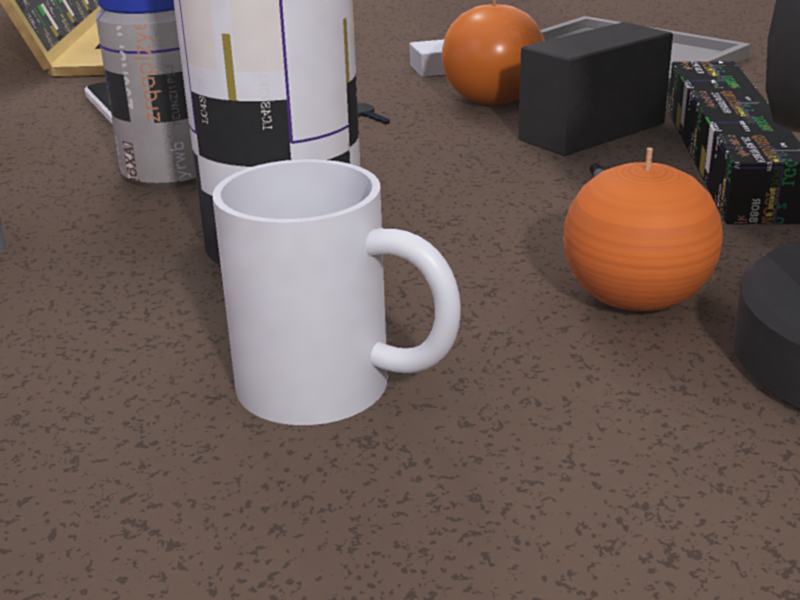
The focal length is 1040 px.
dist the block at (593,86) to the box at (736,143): 11.9 cm.
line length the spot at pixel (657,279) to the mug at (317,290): 16.1 cm.
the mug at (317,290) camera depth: 39.2 cm.
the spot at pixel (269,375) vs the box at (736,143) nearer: The spot at pixel (269,375).
